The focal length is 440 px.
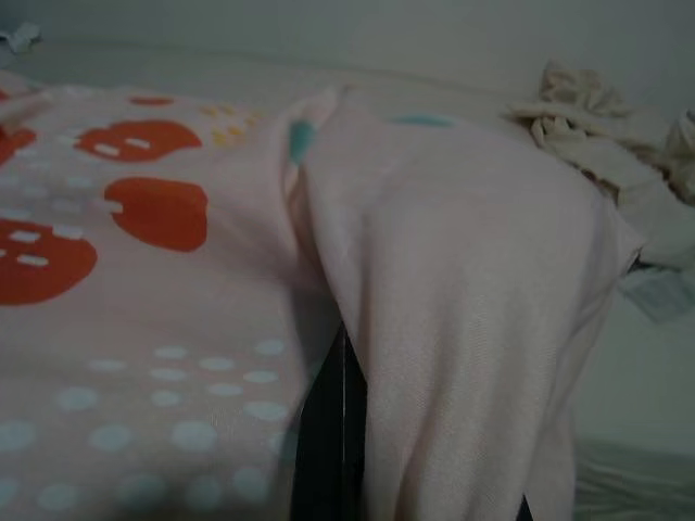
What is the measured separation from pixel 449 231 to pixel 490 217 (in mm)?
12

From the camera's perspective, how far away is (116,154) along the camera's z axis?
0.488 feet

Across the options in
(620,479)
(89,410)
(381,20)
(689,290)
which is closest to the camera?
(89,410)

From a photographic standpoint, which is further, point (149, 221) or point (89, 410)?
point (149, 221)

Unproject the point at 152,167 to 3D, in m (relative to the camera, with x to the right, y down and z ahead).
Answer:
(-0.061, -0.028, 0.141)

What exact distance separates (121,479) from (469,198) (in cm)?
9.0

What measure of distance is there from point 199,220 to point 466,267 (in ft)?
0.258

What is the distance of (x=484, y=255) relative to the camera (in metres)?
0.084

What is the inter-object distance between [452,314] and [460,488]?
27 mm

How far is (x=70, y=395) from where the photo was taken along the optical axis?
87mm

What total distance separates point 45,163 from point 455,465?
0.488 ft

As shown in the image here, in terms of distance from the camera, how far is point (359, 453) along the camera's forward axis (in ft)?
0.218

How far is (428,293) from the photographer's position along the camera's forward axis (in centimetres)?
7.8

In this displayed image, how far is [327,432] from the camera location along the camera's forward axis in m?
0.067

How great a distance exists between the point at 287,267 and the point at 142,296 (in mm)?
37

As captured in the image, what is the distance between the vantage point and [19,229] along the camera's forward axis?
121mm

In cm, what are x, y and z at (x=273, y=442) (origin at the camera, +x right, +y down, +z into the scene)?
(-1.4, 3.6, 8.5)

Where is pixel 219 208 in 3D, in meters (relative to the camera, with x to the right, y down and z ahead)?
(-0.035, -0.013, 0.126)

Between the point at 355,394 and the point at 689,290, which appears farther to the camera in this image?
the point at 689,290

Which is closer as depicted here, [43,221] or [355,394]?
[355,394]

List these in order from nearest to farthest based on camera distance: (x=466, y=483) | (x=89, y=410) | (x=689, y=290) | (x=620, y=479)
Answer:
(x=466, y=483) → (x=89, y=410) → (x=620, y=479) → (x=689, y=290)

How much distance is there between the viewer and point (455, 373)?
2.74 inches

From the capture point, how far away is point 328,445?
0.215 ft
